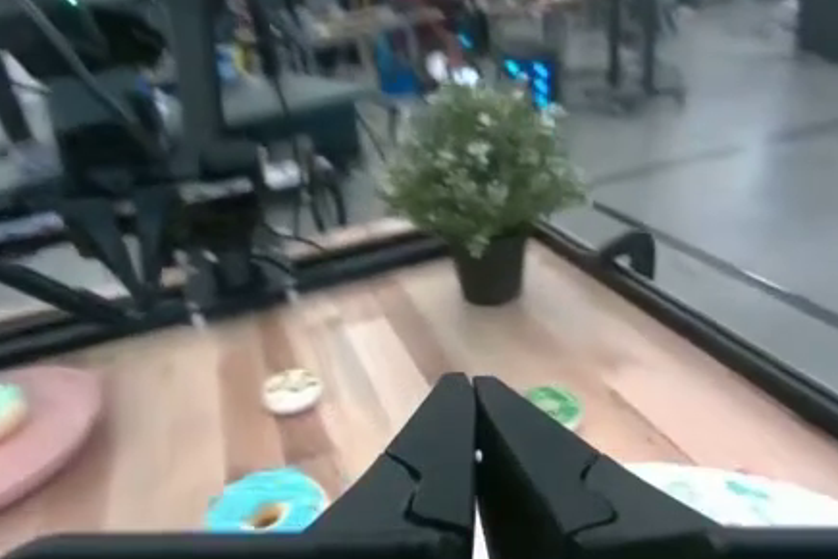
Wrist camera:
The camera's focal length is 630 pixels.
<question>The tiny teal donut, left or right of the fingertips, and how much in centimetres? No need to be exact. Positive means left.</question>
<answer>10</answer>
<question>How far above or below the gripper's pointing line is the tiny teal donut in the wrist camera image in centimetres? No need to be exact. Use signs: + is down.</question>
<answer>21</answer>
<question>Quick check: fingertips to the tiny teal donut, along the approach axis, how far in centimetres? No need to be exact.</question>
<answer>23</answer>
